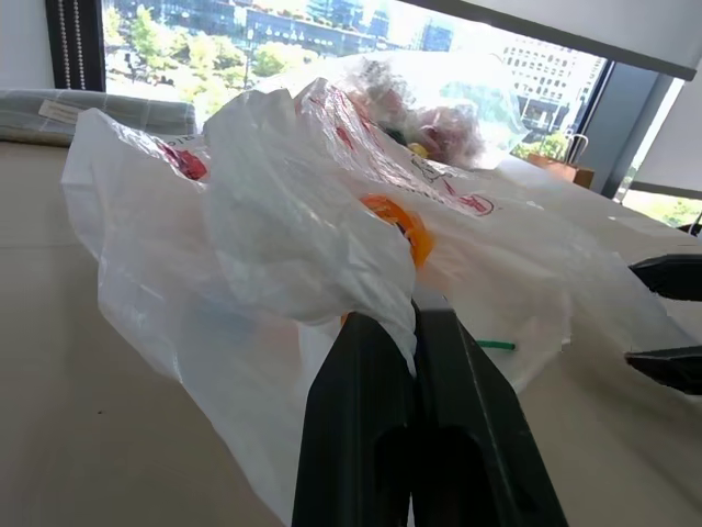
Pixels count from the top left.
Which sits in front relative to the camera, the spot at (495, 109) or the spot at (8, 122)? Answer: the spot at (8, 122)
What's the range from the camera to the spot at (337, 300)? Answer: approximately 8.5 cm
Tell me if the spot at (682, 484) is nearer to the camera than 14 cm. (Y/N) Answer: N
